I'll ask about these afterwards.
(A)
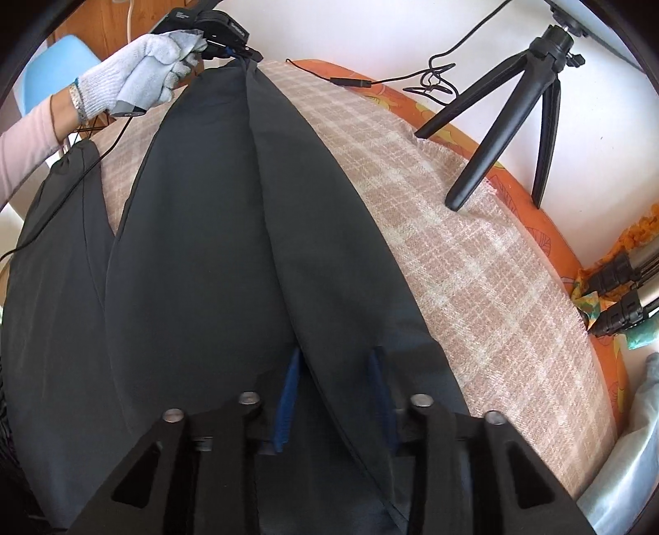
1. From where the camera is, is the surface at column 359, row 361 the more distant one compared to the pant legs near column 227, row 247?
No.
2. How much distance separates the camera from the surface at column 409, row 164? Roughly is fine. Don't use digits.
Twenty-one centimetres.
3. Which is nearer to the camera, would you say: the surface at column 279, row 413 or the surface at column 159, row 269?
The surface at column 279, row 413.
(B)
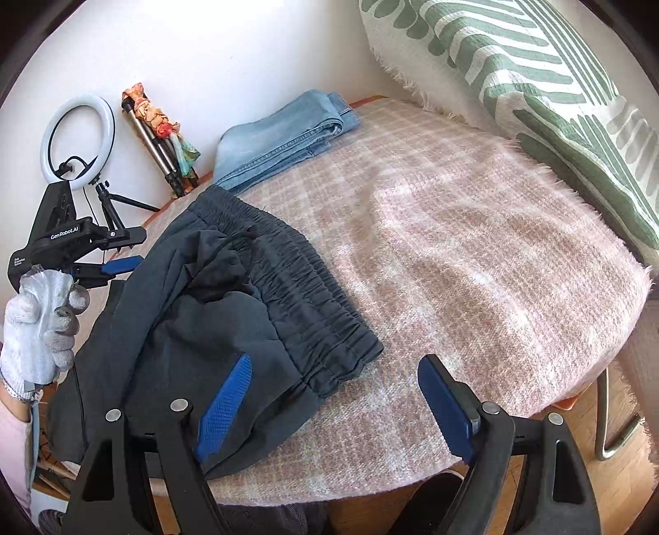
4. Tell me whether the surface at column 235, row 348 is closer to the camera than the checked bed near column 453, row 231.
Yes.
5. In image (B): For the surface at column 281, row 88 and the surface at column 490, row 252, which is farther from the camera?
The surface at column 281, row 88.
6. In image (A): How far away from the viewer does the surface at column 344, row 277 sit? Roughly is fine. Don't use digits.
Fourteen centimetres.
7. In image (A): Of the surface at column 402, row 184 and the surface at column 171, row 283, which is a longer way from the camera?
The surface at column 402, row 184.
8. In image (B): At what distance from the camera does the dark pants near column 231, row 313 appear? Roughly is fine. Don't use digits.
Seventeen centimetres.
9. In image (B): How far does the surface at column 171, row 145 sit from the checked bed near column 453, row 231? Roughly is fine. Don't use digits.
Fifty-nine centimetres.
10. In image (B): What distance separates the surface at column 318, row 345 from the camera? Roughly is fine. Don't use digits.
Fifteen centimetres.
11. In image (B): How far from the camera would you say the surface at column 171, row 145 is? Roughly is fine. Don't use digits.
Forty-three centimetres.
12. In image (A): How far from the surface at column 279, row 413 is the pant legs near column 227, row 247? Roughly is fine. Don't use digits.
Twelve centimetres.
